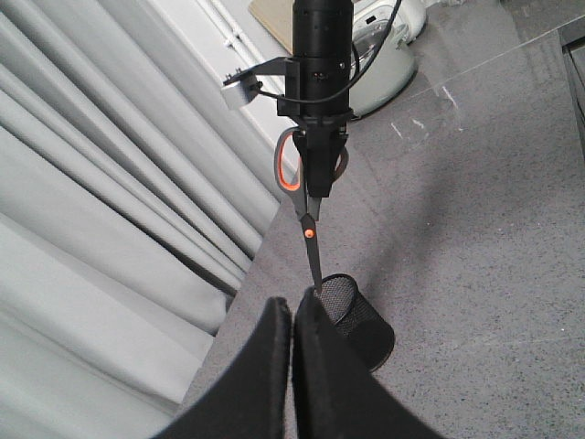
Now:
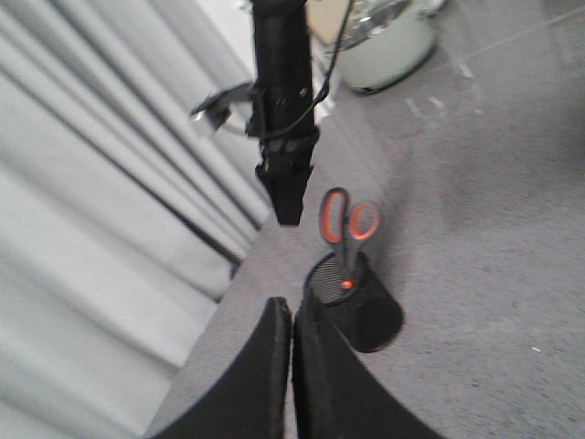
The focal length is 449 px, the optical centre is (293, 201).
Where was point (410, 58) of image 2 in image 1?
[392, 86]
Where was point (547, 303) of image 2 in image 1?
[527, 315]
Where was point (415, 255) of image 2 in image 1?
[403, 276]
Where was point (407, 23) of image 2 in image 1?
[387, 52]
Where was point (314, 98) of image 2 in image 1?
moved
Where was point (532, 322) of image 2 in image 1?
[513, 335]
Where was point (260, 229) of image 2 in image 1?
[253, 258]
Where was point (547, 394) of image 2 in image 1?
[529, 404]
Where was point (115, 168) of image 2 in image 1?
[112, 209]
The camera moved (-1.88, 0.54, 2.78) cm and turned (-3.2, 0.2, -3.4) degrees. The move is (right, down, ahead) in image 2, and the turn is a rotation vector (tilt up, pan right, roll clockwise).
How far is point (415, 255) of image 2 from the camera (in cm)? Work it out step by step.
Match in image 1: (403, 276)
Lens distortion: small
With the camera's turn undone = (403, 276) rotated by (3.2, -0.2, 3.4) degrees = (397, 257)
Disparity in x = 397 - 415 = -18 px
Pixels from centre = 397 - 293 = 104 px
Depth = (focal length × move right - pixels from centre × move ahead) / disparity = (449 × (-1.88) - 104 × 2.78) / (-18) = (-844.12 - 289.12) / (-18) = -1133.24 / (-18) = 63.0 cm
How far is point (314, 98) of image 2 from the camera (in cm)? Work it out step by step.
Match in image 1: it moved, so can't triangulate
Estimated depth ≈ 41.5 cm
